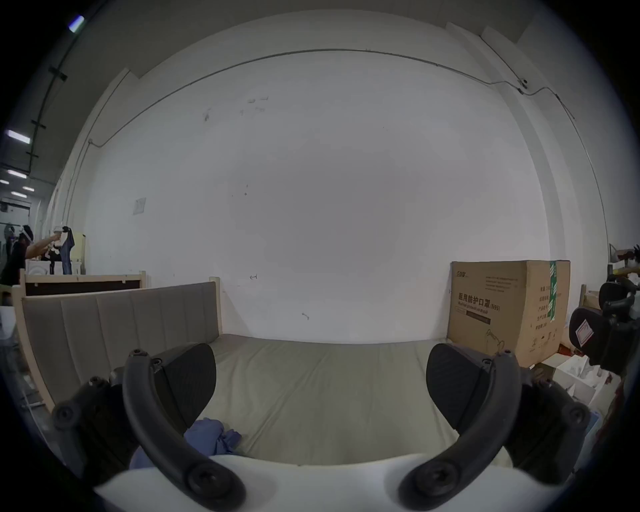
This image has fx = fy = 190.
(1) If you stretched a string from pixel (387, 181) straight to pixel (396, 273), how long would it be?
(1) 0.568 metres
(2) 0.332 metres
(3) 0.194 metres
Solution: 1
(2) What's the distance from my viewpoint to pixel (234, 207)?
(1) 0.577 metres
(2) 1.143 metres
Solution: 2
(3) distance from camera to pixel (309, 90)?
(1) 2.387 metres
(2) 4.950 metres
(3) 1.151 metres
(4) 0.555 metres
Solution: 3
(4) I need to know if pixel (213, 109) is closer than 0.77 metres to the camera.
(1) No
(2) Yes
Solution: 1
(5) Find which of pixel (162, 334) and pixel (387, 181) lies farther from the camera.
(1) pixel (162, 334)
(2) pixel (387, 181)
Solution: 2
